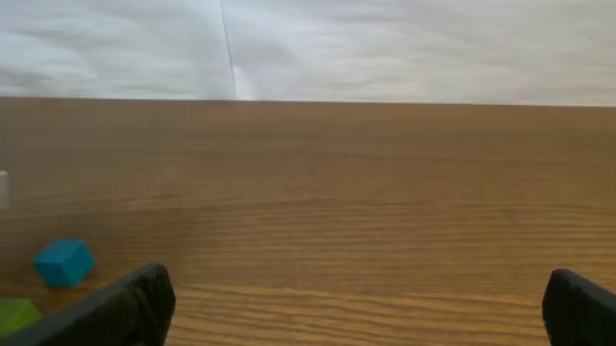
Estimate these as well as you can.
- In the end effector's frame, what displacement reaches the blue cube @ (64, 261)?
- Left: 237 mm, down: 139 mm, forward: 162 mm.
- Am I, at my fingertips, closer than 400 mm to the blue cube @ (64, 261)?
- Yes.
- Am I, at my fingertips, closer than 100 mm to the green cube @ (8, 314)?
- No.
